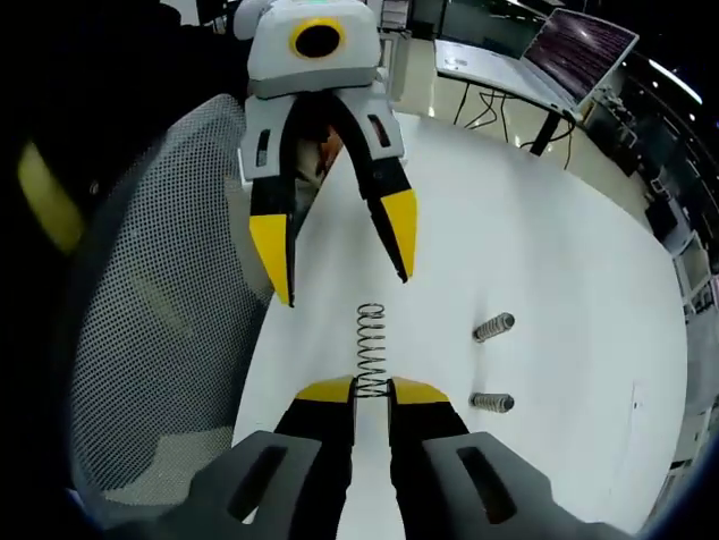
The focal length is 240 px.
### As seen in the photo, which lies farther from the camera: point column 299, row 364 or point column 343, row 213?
point column 343, row 213

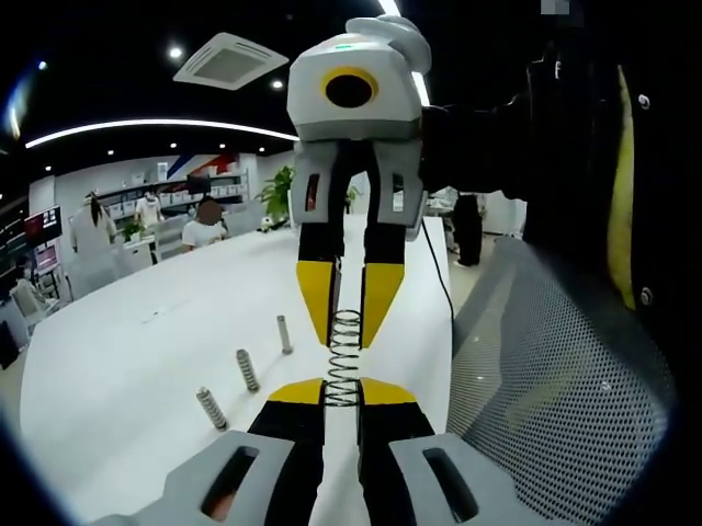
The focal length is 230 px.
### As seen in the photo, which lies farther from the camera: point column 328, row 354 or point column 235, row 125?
point column 235, row 125

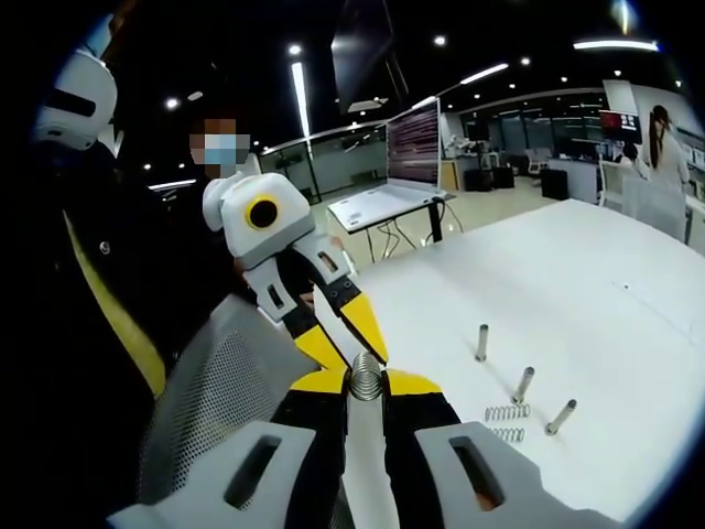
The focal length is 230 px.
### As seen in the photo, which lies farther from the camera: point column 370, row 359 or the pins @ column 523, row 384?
the pins @ column 523, row 384

